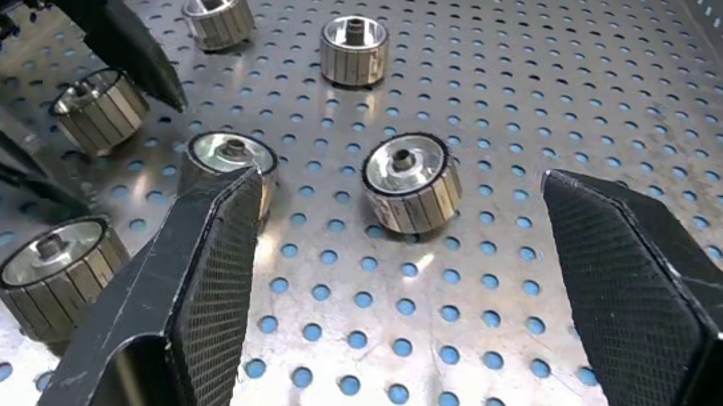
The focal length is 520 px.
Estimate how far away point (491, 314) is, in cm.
18.4
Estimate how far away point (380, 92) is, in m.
0.274
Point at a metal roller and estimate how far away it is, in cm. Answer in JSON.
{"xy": [410, 180], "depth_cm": 20.0}
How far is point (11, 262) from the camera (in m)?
0.167
